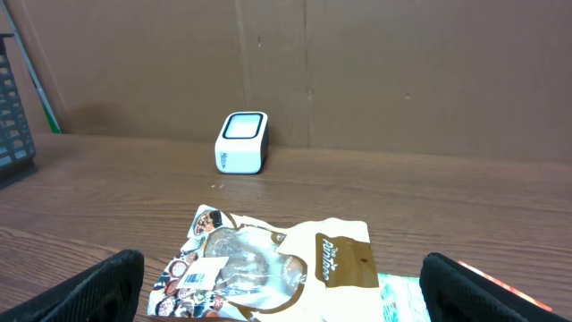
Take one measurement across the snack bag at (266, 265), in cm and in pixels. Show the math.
Real size ≈ 22.1 cm
Opposite edges: (172, 260), (375, 271)
Size in the image = √((375 - 172)² + (271 - 260)²) = 203 px
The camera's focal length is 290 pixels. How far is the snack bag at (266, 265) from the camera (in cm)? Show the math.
Depth = focal length · real size / size in the image = 290 · 22.1 / 203 = 31.6 cm
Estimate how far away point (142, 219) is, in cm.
44.6
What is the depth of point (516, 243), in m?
0.346
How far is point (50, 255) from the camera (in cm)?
38.6
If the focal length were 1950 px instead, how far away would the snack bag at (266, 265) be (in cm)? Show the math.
Depth = focal length · real size / size in the image = 1950 · 22.1 / 203 = 212.3 cm
